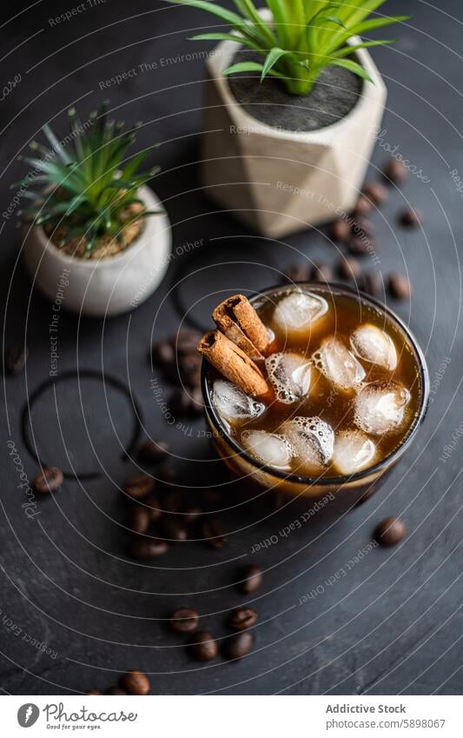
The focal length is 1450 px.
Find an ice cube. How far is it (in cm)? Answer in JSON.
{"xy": [310, 440], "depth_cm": 52.7}
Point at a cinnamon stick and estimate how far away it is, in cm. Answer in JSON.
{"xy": [233, 363], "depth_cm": 52.1}
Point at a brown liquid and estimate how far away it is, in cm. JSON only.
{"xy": [322, 386], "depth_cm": 53.8}
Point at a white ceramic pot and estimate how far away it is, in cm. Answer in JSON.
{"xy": [285, 157], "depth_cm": 58.0}
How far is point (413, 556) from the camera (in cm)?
56.3
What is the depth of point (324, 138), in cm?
57.2
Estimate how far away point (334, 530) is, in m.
0.563
